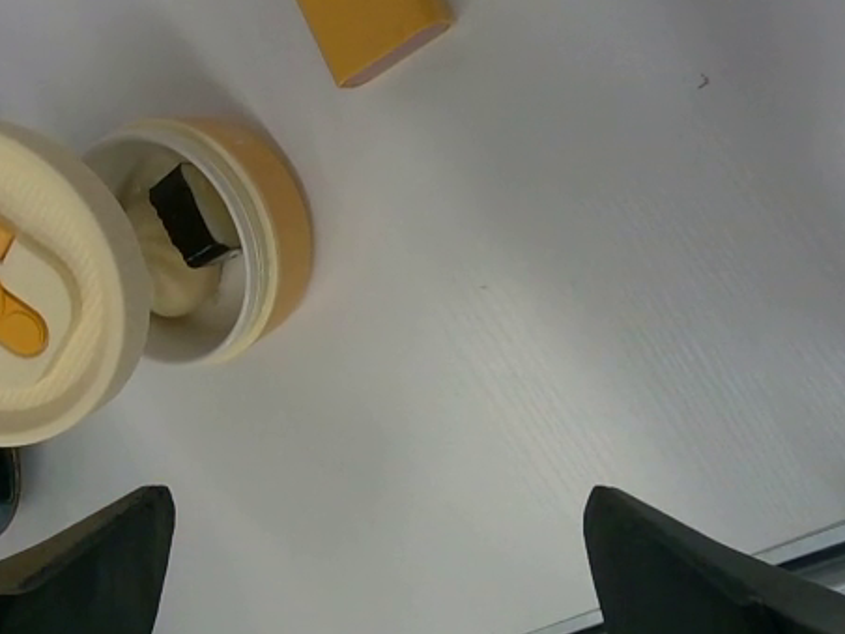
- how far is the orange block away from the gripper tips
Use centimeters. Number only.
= 22
